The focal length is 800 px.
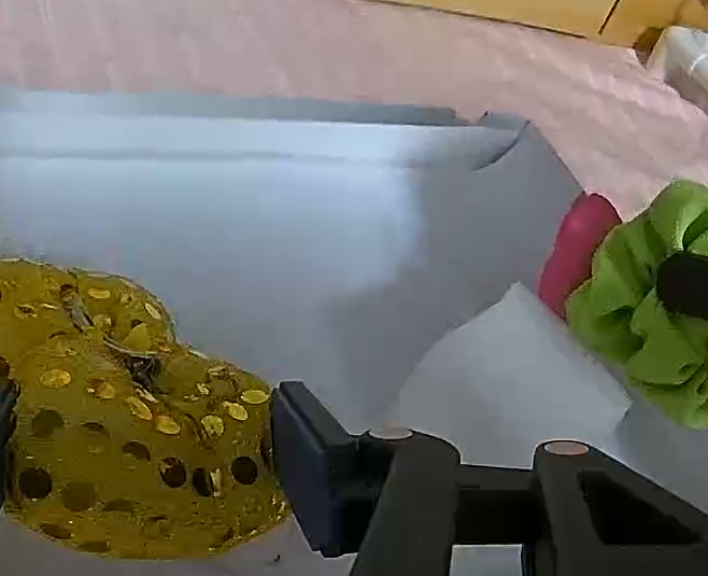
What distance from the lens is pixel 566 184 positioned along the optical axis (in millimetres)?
385

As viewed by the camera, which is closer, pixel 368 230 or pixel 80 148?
pixel 80 148

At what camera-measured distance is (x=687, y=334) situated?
9.38 inches

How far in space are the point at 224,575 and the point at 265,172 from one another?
0.583 ft

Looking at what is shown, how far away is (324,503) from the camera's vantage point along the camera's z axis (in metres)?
0.108

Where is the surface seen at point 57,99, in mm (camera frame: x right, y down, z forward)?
(-110, -71, 283)

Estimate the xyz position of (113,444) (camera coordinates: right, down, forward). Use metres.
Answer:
(-0.040, 0.027, 0.132)

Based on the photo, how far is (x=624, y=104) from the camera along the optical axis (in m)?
0.548

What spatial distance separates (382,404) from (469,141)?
0.162 m

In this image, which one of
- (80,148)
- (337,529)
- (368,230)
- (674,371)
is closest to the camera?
(337,529)

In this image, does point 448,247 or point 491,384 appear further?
point 448,247

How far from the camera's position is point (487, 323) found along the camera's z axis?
0.260 m

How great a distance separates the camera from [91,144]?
29.7cm

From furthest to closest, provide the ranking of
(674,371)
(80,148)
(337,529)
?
(80,148), (674,371), (337,529)

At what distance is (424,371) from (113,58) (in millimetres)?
225

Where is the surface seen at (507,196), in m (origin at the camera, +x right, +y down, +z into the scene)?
(0.078, -0.044, 0.400)

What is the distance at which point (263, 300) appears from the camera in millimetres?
292

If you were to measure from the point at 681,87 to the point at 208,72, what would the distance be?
0.418 meters

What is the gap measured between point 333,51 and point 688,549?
0.399 m

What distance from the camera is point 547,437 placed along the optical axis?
243 millimetres

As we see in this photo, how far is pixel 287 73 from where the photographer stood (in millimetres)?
406

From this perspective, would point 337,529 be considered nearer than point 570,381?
Yes

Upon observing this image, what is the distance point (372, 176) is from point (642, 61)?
1.260 feet
